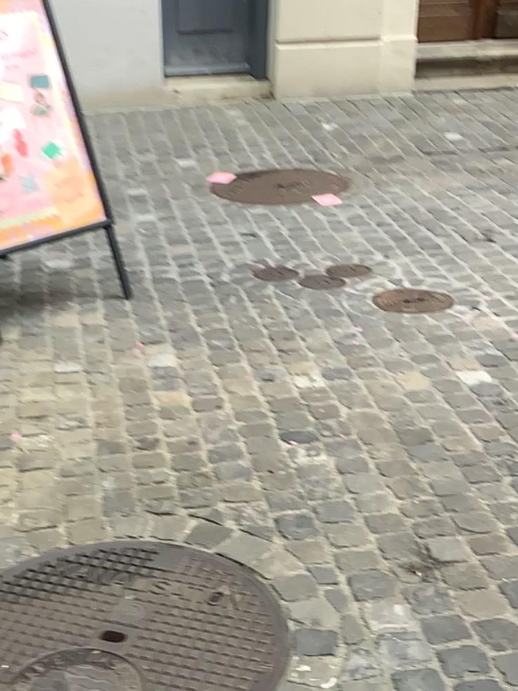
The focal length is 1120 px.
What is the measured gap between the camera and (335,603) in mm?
2422

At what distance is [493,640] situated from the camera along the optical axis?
2283 millimetres

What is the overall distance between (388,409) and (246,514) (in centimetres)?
71

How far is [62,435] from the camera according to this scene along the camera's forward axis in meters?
3.20

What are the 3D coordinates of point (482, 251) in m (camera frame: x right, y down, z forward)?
(0.94, -0.39, 4.72)

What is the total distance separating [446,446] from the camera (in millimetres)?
3093

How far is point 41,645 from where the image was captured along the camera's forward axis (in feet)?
7.51

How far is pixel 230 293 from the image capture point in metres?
4.31

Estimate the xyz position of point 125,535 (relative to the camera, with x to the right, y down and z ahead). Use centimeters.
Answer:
(-32, 46, 270)

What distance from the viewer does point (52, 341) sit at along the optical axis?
12.8ft

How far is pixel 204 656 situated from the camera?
226 centimetres

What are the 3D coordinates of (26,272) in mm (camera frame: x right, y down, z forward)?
(-944, -295, 4526)

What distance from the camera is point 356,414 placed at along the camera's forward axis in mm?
3287
